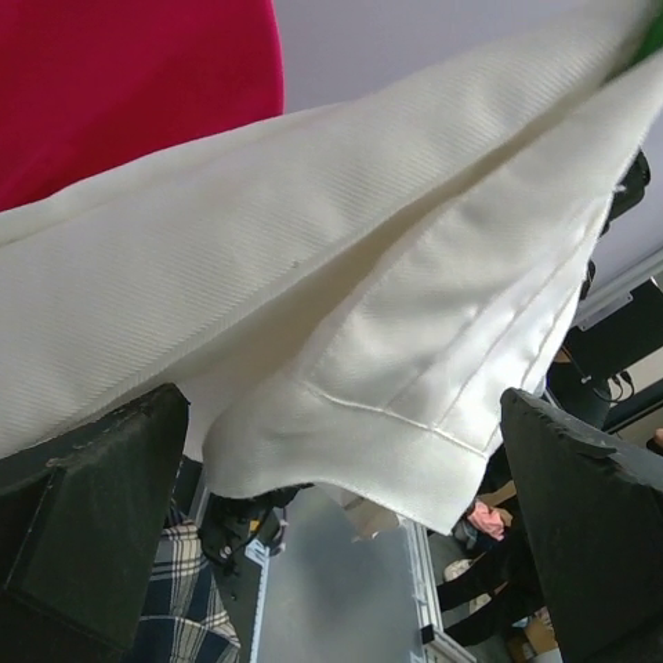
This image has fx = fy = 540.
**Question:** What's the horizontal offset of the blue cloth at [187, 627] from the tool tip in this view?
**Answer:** left 12.2 cm

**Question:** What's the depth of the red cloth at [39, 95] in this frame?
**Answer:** 42.0 cm

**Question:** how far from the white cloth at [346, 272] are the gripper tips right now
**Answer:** 3.7 cm

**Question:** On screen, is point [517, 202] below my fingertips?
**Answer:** no

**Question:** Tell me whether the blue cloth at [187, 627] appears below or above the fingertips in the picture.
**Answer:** below

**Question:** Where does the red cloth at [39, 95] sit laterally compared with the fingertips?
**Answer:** left 24.8 cm

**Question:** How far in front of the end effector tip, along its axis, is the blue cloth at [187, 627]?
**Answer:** 1.0 cm

